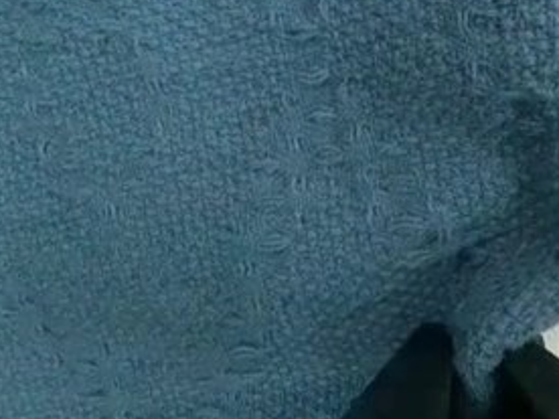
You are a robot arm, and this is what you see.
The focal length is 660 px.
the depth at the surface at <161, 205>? 0.109 m
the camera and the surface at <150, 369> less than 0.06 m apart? no
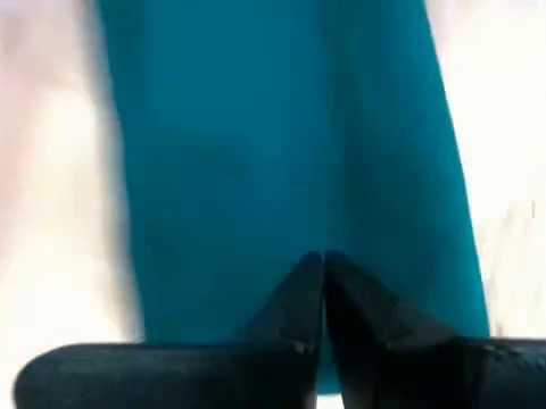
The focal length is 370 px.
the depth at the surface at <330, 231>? 0.138 m
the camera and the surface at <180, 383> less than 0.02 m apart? no
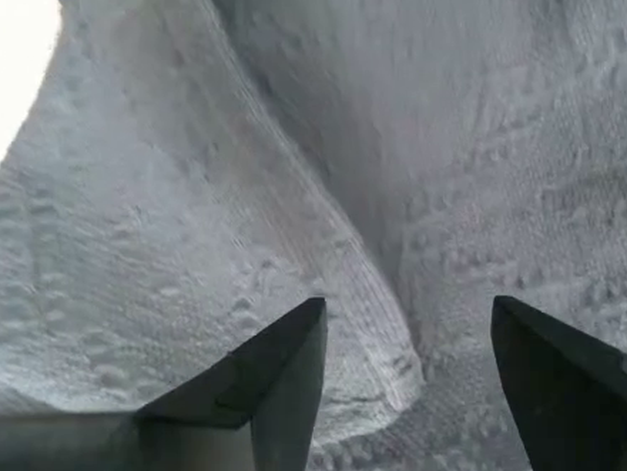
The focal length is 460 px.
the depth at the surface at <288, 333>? 0.083 m
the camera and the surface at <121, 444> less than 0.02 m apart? no
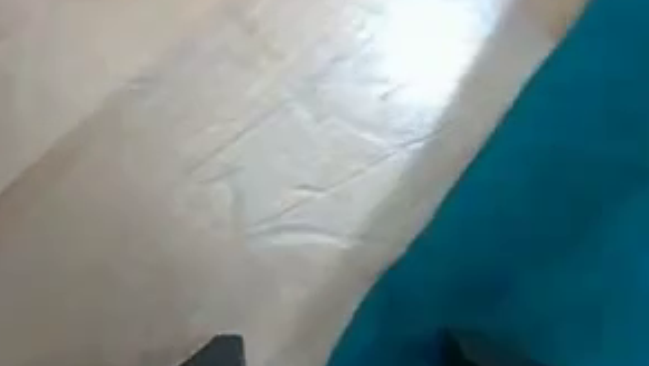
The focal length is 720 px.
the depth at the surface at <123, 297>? 0.099 m
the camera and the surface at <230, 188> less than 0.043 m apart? no
